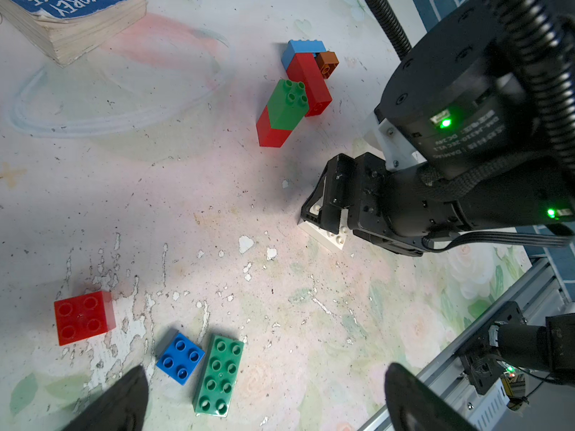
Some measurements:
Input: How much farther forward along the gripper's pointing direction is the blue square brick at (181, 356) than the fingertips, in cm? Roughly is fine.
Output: Approximately 9 centimetres.
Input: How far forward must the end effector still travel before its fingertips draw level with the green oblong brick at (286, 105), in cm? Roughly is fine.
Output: It's 23 centimetres.
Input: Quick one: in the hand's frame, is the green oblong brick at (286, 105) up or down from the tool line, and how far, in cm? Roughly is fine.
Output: Moving 8 centimetres up aligns it.
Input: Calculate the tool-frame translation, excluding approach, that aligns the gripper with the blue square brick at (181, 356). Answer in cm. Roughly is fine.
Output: You'd move 8 centimetres left and 11 centimetres down.
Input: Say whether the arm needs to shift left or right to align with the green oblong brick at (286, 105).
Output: It's right for the green oblong brick at (286, 105).
